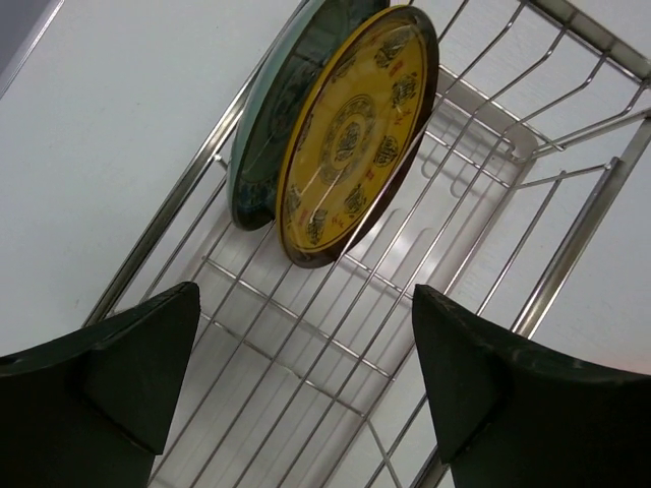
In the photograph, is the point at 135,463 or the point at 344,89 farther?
the point at 344,89

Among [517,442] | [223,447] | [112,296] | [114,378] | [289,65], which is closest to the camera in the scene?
[517,442]

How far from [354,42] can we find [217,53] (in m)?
0.197

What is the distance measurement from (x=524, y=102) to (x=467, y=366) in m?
0.314

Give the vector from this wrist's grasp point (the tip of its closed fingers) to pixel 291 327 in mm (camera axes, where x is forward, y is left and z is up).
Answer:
(164, 15, -46)

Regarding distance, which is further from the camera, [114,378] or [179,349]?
[179,349]

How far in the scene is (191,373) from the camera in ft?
1.012

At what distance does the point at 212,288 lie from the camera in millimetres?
310

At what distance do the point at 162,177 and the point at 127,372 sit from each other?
0.251 meters

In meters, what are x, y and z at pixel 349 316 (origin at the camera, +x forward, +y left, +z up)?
(0.315, -0.025, -0.054)

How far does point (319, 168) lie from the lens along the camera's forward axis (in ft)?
0.725

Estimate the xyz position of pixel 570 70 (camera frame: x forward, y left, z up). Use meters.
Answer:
(0.335, -0.214, 0.151)

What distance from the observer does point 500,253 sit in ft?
1.094

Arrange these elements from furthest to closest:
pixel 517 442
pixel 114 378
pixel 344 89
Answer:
pixel 344 89 → pixel 114 378 → pixel 517 442

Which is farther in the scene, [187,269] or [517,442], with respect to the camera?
[187,269]

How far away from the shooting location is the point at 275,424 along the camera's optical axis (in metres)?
0.308

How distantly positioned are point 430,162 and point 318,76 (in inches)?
7.09

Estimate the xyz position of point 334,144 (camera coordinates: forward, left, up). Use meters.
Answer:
(0.221, -0.009, 0.057)

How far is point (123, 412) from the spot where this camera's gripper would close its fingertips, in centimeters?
7.2

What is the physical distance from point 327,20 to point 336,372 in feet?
0.805

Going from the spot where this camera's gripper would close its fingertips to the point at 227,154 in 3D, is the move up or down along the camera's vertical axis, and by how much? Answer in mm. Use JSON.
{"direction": "up", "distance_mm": 62}

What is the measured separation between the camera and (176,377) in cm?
12.8

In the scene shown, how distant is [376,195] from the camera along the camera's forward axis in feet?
0.951

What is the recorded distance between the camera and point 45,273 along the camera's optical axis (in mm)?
314

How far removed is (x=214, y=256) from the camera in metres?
0.311

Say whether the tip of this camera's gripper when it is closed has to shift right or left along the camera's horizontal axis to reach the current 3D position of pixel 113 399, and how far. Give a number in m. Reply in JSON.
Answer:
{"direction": "left", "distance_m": 0.041}

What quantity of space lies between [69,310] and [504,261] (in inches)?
14.02
